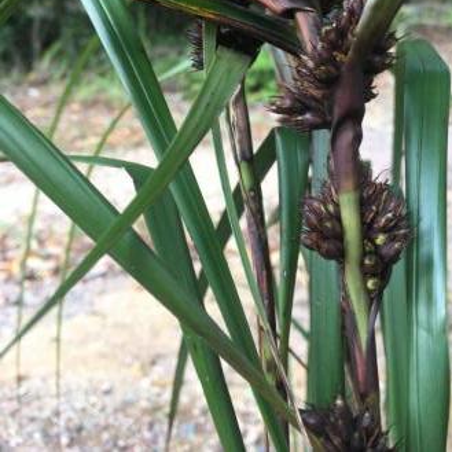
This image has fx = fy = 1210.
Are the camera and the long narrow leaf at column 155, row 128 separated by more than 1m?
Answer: no
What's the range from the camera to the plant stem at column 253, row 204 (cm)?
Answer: ~45.9cm
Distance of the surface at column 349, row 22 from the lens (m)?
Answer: ~0.385m
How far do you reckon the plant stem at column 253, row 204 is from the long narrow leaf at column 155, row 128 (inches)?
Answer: ~2.3in
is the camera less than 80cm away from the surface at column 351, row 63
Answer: yes
